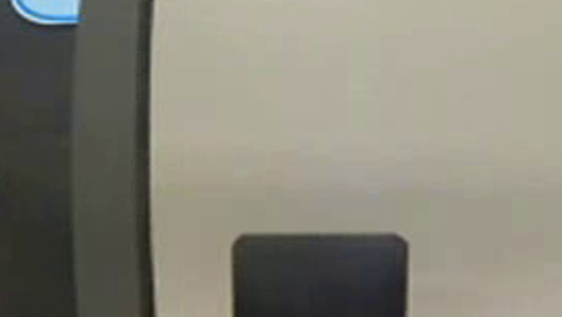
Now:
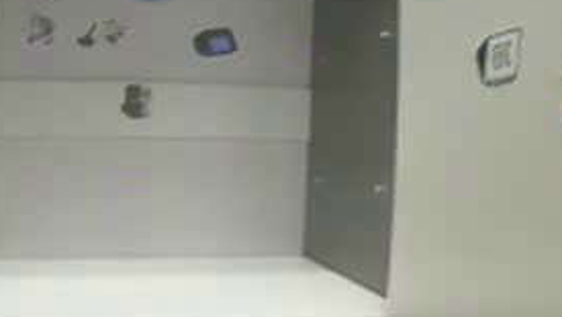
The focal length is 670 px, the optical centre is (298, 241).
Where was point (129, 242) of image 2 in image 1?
out of view
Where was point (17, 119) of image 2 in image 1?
hidden
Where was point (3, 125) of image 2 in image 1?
hidden
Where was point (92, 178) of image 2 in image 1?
out of view
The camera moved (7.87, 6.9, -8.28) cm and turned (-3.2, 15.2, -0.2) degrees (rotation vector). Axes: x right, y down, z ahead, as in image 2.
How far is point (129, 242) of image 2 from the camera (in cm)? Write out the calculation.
In image 1: out of view, so can't triangulate
Depth ≈ 36.9 cm
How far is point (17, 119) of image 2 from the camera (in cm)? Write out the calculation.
In image 1: hidden, so can't triangulate
Depth ≈ 34.3 cm
